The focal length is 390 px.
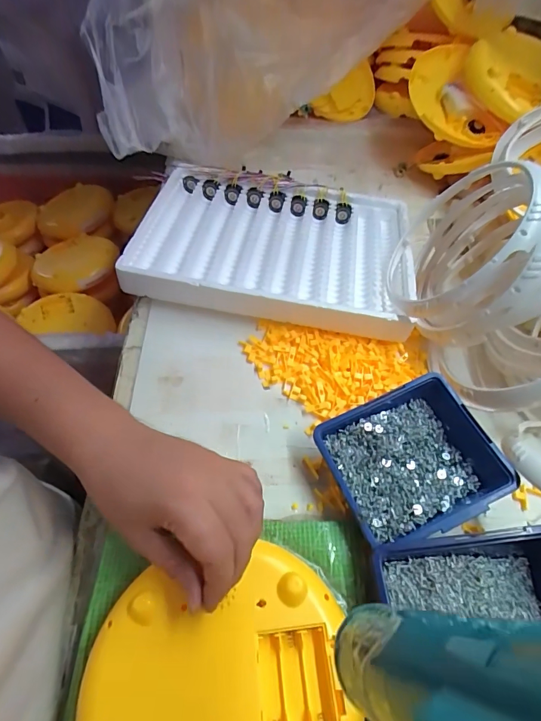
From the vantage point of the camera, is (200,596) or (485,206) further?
(485,206)

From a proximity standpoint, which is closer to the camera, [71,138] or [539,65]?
[539,65]

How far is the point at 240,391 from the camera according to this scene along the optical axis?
0.43 m

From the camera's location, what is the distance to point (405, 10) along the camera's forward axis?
0.61m

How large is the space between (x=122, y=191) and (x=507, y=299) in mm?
925

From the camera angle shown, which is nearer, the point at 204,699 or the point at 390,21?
the point at 204,699

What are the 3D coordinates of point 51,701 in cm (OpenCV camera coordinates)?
(-15.5, 24.1, 27.8)

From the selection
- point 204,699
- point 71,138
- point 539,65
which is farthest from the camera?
point 71,138

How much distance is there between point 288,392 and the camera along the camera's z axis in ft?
1.41

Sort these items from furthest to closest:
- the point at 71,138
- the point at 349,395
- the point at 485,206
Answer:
1. the point at 71,138
2. the point at 485,206
3. the point at 349,395

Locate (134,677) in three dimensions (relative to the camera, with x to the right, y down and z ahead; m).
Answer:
(-0.089, 0.207, 0.258)

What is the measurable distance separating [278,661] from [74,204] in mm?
1077

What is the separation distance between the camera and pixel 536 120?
51.0 cm

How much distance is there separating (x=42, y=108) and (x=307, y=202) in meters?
0.87

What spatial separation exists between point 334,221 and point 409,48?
429 millimetres

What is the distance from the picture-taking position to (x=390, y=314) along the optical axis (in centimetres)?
42.9

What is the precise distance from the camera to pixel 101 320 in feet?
2.57

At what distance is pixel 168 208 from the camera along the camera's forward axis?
0.54m

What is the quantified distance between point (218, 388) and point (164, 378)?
60mm

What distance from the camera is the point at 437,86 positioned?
65.5 centimetres

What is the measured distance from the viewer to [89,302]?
2.590ft

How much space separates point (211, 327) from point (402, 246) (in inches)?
10.31

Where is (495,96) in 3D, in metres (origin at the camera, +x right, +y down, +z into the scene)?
(0.325, -0.381, 0.570)
